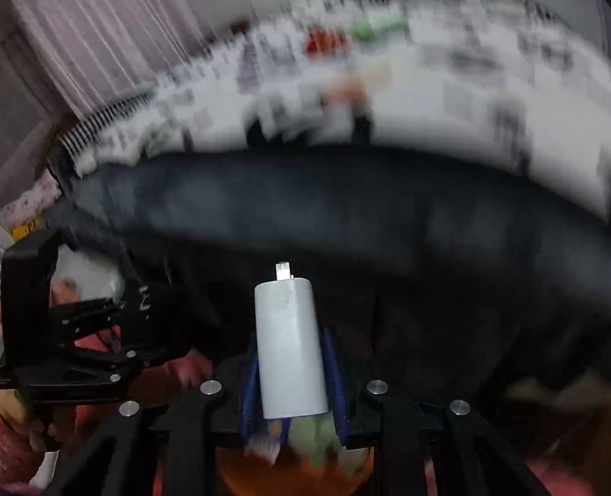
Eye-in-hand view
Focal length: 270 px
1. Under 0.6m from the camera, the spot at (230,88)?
yes
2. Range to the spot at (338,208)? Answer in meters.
0.150m from the camera.
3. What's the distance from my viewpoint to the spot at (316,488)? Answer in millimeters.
Close to 283mm.
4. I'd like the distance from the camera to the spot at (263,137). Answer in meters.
Roughly 0.197m.
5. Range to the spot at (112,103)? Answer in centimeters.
Close to 54.7cm.
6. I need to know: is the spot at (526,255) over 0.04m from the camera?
yes
